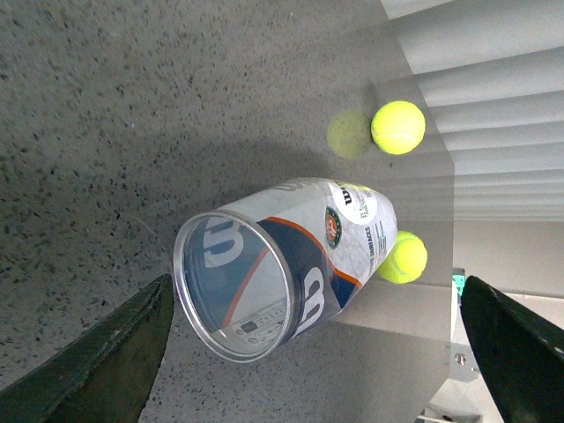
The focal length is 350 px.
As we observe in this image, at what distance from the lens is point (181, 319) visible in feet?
0.63

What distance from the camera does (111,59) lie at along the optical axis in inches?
6.23

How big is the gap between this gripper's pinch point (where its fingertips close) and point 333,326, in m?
0.28

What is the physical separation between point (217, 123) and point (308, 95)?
0.443 feet

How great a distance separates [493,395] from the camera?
87 millimetres

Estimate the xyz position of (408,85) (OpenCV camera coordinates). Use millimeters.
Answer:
(235, -243, 649)

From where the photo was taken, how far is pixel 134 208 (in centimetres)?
16.5

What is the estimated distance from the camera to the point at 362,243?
224 mm

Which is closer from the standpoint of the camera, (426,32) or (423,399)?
(426,32)

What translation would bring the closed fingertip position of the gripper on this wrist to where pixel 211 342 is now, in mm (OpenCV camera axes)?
(-44, 43, 77)

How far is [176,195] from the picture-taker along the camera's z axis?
0.19 meters

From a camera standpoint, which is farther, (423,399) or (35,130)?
(423,399)

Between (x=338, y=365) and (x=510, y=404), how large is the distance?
1.012 feet

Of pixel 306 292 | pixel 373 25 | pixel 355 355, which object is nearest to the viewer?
pixel 306 292

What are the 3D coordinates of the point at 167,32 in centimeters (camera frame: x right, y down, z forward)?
(-6.1, -9.8, 18.6)

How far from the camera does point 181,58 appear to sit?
0.19 meters

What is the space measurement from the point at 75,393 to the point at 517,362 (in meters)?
0.09

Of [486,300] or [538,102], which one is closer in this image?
[486,300]

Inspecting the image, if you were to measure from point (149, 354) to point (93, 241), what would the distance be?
0.270 feet

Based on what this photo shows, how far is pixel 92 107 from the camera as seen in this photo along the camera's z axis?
0.15m

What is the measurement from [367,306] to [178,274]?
0.33 metres

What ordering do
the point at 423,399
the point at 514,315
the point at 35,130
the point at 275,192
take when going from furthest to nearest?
the point at 423,399 > the point at 275,192 > the point at 35,130 > the point at 514,315

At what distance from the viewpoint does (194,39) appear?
0.20 m

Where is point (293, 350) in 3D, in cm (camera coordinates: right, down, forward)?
(1.0, 11.1, 29.3)

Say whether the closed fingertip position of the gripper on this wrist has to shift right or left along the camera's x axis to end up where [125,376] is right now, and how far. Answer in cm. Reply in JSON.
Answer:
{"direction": "left", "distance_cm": 4.3}

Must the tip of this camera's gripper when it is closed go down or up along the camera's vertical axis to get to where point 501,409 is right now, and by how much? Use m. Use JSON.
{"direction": "down", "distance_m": 0.025}

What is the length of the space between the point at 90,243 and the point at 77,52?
0.08 metres
